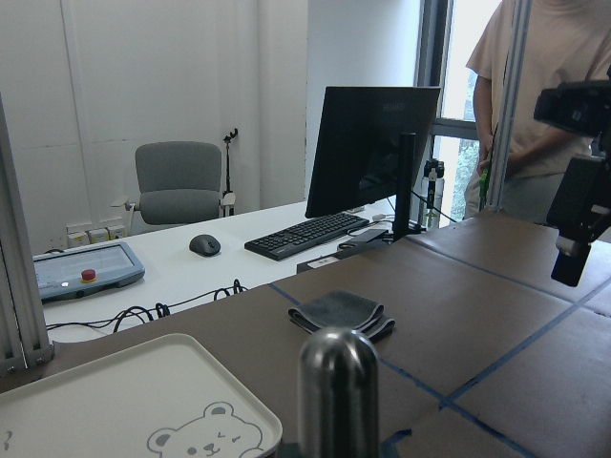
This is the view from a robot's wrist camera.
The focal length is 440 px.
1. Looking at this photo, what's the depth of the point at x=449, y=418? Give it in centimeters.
It's 52.0 cm away.
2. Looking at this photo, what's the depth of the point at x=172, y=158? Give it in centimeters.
It's 224.2 cm away.
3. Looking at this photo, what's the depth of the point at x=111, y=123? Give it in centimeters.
It's 233.9 cm away.
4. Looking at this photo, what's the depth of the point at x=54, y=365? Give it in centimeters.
It's 59.1 cm away.
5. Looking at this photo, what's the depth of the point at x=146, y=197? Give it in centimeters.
It's 222.7 cm away.
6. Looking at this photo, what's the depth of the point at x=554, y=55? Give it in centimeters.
It's 142.8 cm away.
